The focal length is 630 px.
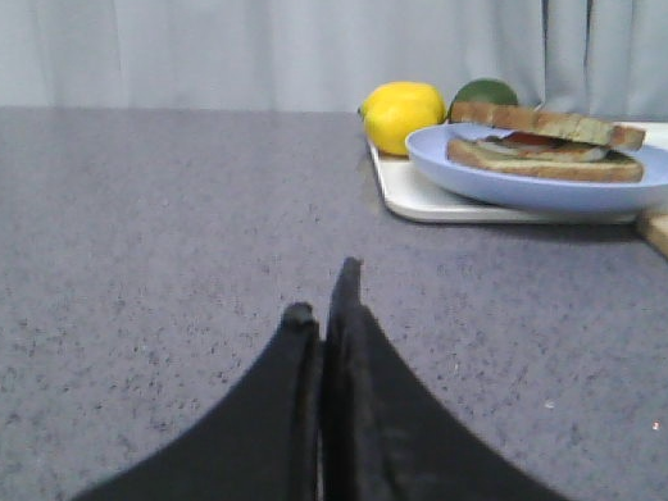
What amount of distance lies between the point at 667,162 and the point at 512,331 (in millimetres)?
276

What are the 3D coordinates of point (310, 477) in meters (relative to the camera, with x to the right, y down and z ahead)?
(-0.003, 0.027, 0.077)

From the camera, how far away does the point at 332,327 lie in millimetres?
119

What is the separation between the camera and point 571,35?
747 mm

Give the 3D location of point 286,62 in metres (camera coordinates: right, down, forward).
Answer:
(-0.058, -0.231, 0.758)

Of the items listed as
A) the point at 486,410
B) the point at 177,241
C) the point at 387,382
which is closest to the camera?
the point at 387,382

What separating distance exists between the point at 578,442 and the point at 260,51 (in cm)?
61.0

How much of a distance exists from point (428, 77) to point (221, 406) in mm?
746

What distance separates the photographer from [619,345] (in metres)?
0.33

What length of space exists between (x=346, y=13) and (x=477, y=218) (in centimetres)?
38.7

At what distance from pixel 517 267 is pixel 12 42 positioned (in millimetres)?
648

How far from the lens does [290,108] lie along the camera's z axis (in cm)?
78.4

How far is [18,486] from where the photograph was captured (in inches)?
9.49

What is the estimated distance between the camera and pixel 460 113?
0.55 meters

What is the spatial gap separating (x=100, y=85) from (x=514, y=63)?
510 millimetres

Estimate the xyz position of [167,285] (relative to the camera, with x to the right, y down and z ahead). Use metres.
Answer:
(-0.099, 0.020, 0.378)

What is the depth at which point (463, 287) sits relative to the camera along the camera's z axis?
38.1 centimetres

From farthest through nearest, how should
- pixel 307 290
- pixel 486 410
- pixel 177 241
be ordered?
1. pixel 177 241
2. pixel 307 290
3. pixel 486 410

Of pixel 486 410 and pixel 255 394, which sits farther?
pixel 486 410

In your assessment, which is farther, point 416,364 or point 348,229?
point 348,229

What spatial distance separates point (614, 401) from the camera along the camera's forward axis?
0.955 ft

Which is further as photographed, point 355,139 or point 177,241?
point 355,139

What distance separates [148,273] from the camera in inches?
15.40
